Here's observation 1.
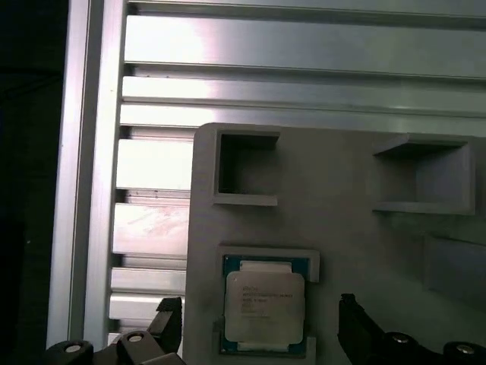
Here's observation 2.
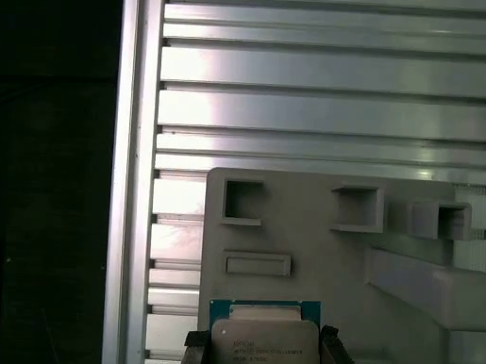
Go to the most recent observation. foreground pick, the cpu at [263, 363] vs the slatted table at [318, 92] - The cpu
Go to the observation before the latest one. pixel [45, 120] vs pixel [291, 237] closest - Pixel [291, 237]
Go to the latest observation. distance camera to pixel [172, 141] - 34 cm
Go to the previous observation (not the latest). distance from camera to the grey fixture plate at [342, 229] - 18 cm
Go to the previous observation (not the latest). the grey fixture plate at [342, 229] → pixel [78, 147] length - 17 cm
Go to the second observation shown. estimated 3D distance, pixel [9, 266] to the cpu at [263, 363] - 126 cm
